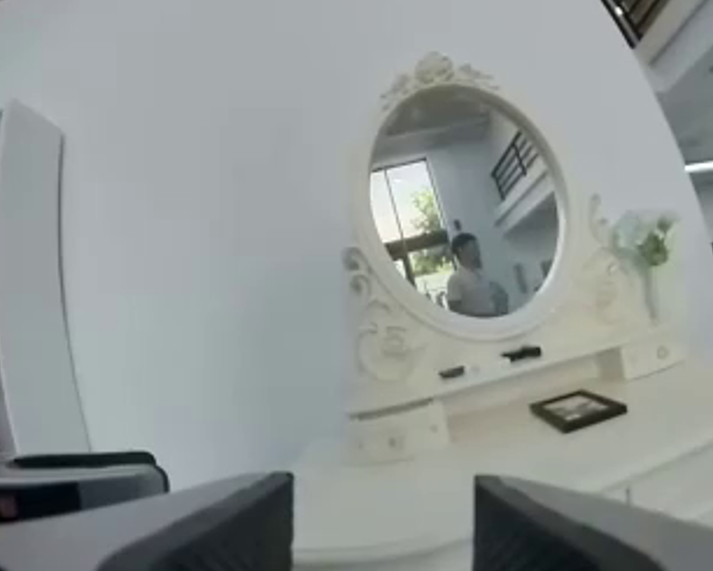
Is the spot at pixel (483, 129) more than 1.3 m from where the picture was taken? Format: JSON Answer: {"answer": false}
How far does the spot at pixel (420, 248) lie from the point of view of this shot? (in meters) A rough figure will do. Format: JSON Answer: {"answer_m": 0.80}
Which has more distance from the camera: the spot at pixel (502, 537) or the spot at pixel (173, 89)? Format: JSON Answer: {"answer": "spot at pixel (173, 89)"}
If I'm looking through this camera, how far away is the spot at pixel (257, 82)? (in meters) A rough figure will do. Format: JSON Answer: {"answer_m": 0.90}
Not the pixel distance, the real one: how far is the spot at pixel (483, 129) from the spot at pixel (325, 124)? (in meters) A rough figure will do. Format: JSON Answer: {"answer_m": 0.41}
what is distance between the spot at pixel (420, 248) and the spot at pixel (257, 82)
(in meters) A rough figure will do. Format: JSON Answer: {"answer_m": 0.66}
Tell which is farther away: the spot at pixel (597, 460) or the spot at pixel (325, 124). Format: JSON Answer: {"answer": "spot at pixel (325, 124)"}
